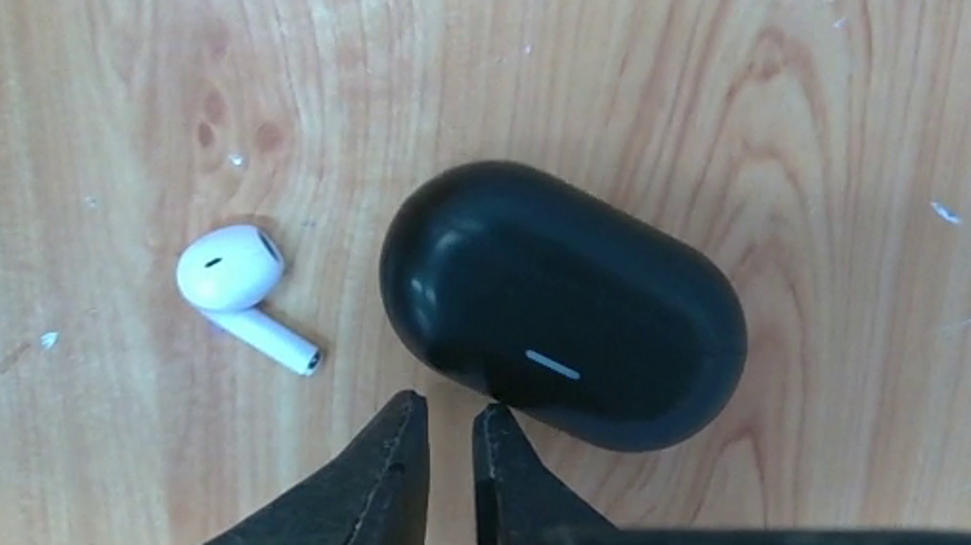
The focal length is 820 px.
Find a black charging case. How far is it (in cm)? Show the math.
Location: (553, 303)
Edges: (392, 222), (731, 392)
Span in the image = sqrt((731 - 392)^2 + (392 - 222)^2) = 379 px
Physical span ≈ 6.3 cm
Distance from the camera = focal length * physical span / span in the image = 820 * 6.3 / 379 = 13.6 cm
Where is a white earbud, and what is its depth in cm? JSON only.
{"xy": [228, 274], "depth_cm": 14.6}
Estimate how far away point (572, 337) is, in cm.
13.3
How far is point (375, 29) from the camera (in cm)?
14.6
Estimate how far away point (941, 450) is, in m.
0.168
